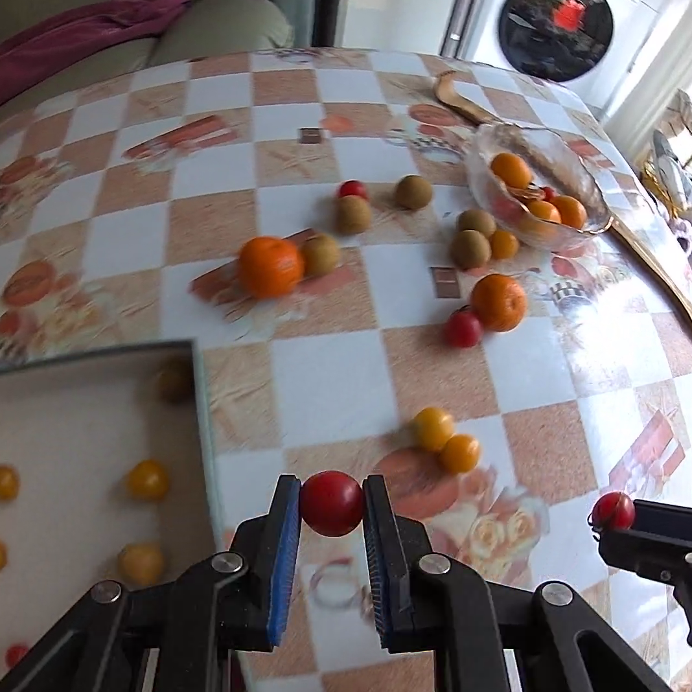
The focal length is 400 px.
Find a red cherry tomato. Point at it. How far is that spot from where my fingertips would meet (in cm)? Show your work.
Where the fingertips would meet: pixel (331, 486), depth ~ 13.1 cm
Red cherry tomato: pixel (331, 502), depth ~ 11.3 cm
Ahead = object depth - fingertip depth = 11.3 - 13.1 = -1.8 cm
Right of the fingertips ~ 0.0 cm
Down from the fingertips ~ 0.0 cm
Straight-line distance = sqrt(ahead**2 + right**2 + down**2) = sqrt((-1.8)**2 + 0.0**2 + 0.0**2) = 1.8 cm
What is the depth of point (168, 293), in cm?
23.6
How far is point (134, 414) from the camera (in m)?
0.21
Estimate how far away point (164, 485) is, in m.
0.18
